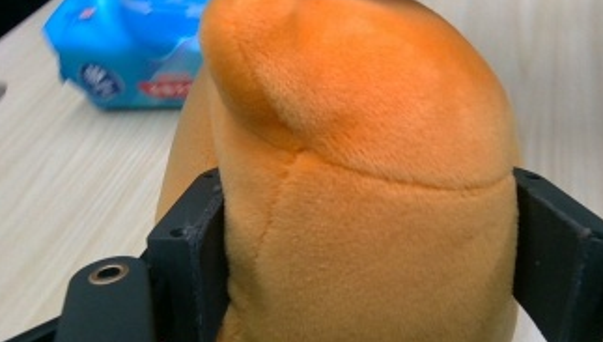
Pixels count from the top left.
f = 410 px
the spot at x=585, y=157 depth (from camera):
0.184 m.
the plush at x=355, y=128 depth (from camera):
0.061 m.
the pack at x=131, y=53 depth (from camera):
0.256 m.
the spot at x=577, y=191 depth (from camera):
0.174 m.
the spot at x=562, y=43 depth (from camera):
0.235 m.
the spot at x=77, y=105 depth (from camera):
0.336 m.
